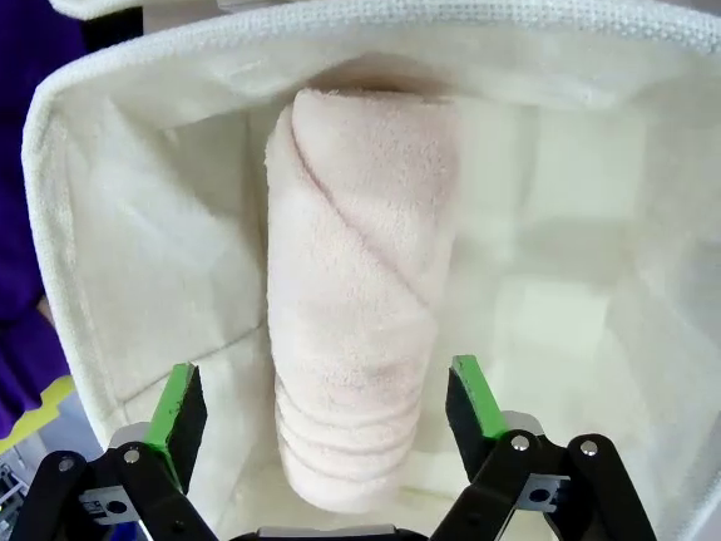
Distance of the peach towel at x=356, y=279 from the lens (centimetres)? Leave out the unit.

15.7

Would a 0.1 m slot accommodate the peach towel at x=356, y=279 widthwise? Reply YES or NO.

YES

